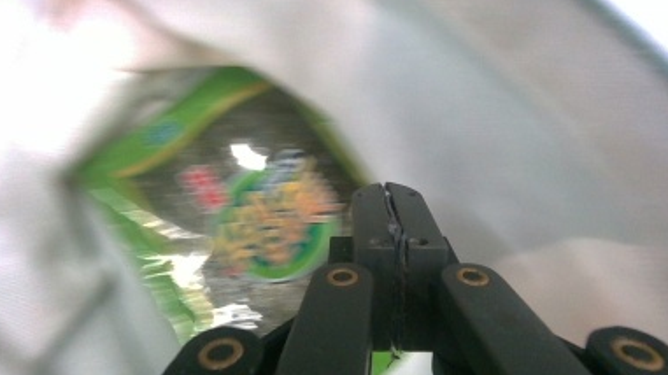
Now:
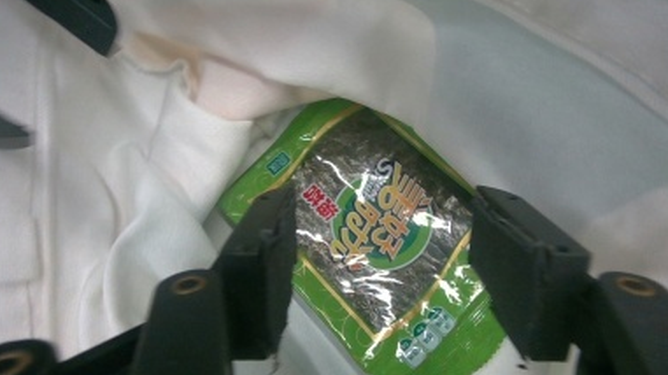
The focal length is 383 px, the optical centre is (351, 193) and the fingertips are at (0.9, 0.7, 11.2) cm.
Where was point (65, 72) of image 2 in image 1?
out of view
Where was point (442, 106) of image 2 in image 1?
[365, 102]
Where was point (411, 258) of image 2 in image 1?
[297, 270]
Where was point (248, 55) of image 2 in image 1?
out of view
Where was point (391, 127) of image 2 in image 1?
[305, 117]
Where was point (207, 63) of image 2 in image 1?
out of view
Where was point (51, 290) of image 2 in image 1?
out of view
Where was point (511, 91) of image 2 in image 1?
[440, 101]
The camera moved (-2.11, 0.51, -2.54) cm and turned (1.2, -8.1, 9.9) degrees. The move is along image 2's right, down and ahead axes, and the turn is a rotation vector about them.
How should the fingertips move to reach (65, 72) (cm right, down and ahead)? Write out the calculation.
Match in image 1: out of view, so can't triangulate
Estimated depth ≈ 16.0 cm
Right of the camera ≈ -12.1 cm
Down from the camera ≈ -5.1 cm
Offset = (right, down, depth) − fingertips = (-12.1, -5.1, 16.0) − (0.9, 0.7, 11.2) = (-13.0, -5.8, 4.8) cm
Between the fingers? no
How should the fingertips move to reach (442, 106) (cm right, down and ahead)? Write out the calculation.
Match in image 1: (365, 102)
Lens distortion: small
Without the rotation = (365, 102) rotated by (-1.2, 8.1, -9.9) degrees = (404, 104)
Disparity in x = 404 − 442 = -38 px
Pixels from centre = 404 − 351 = 53 px
Depth = (focal length × move right − pixels from centre × move ahead) ÷ disparity = (383 × (-2.11) − 53 × (-2.54)) ÷ (-38) = (-808.13 − (-134.62)) ÷ (-38) = -673.51 ÷ (-38) = 17.7 cm
Right of the camera = (x − centre x) × depth ÷ focal length = (442 − 351) × 17.7 ÷ 383 = 4.2 cm
Down from the camera = (y − centre y) × depth ÷ focal length = (106 − 193) × 17.7 ÷ 383 = -4.0 cm
Offset = (right, down, depth) − fingertips = (4.2, -4.0, 17.7) − (0.9, 0.7, 11.2) = (3.3, -4.7, 6.5) cm
Between the fingers? no
